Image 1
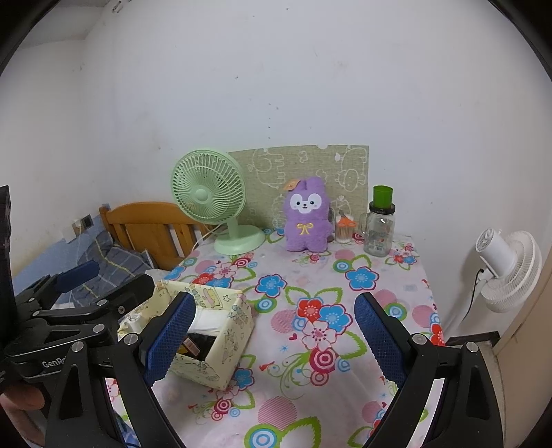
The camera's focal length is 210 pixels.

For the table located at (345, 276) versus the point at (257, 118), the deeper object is the point at (257, 118).
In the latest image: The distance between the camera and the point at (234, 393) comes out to 26.4 cm.
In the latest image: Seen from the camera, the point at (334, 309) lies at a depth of 40.7 cm.
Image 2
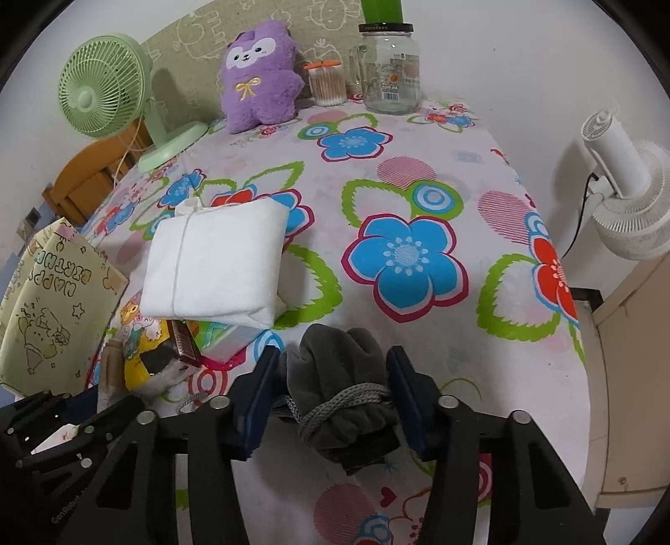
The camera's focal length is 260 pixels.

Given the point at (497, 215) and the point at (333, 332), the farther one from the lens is the point at (497, 215).
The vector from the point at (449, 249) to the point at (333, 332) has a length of 10.0 cm.
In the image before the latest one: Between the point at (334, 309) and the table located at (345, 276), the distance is 11.2 cm.
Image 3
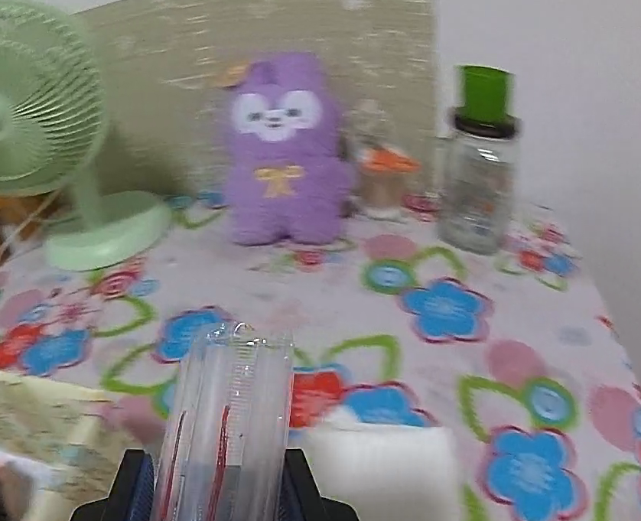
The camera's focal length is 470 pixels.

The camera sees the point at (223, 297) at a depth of 43.3 cm.
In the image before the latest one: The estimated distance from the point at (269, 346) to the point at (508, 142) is 58.7 cm.
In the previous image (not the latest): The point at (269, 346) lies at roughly 11.1 cm from the camera.
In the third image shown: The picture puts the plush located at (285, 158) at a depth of 47.6 cm.
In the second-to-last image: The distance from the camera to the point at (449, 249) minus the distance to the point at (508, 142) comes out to -22.9 cm.
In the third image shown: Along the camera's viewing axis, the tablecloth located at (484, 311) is 40.7 cm out.
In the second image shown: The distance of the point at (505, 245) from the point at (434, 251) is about 5.7 cm.
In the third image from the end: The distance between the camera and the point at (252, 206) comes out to 75.6 cm.
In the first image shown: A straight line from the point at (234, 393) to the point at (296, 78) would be 75.9 cm long.
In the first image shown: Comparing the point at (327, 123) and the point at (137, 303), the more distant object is the point at (327, 123).
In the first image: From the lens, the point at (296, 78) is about 49.6 cm away.
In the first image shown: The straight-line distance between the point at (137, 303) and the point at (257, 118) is 63.6 cm.
